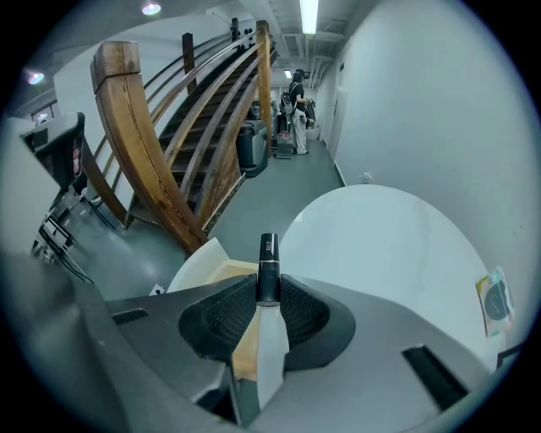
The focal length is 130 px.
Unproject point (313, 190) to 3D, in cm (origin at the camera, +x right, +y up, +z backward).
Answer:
(53.0, 29.8, -152.9)

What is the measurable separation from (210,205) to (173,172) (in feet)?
1.803

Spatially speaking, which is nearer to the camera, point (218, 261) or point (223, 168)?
point (218, 261)

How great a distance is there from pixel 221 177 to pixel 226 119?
664 mm

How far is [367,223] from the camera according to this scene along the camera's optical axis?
0.182m

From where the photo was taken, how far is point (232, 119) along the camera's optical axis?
1097mm

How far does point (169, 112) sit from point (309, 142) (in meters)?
3.124

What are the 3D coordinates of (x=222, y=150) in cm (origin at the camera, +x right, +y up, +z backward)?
(-44.6, 60.3, -107.9)

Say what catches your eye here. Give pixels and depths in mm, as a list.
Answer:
- makeup tube [268,254]: 116 mm

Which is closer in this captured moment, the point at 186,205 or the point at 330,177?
the point at 186,205

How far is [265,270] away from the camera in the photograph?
0.109 m

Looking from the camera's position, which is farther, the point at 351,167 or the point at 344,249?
the point at 351,167

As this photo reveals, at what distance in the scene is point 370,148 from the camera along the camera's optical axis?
860 mm

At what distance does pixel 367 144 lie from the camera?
916mm

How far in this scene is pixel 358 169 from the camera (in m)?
1.100

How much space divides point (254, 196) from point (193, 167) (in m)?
0.813

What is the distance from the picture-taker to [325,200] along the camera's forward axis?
21.8 cm

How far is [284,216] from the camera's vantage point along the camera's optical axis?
123.5 cm
